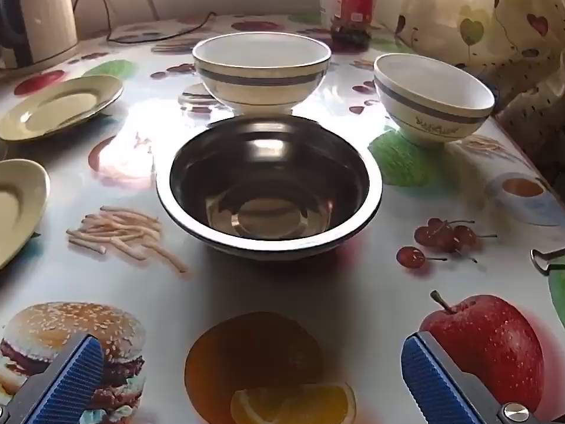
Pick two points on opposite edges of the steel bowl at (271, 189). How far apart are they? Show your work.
Real size ≈ 12.6 cm
Edges: (156, 187), (381, 187)
Size in the image = 381 - 156 = 225 px
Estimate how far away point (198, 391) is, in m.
0.152
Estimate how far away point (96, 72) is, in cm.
43.6
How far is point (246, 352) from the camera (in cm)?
16.7
